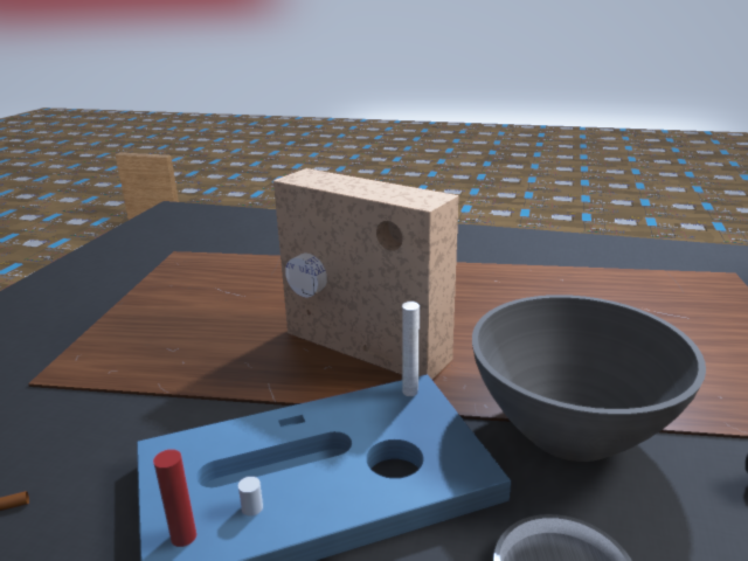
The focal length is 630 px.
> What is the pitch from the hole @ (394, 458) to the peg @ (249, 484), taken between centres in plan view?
0.08 meters
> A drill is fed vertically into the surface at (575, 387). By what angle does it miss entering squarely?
50 deg
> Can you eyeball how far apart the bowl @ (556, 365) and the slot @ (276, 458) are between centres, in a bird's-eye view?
0.17 meters
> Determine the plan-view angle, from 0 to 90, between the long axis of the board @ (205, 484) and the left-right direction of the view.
20 deg
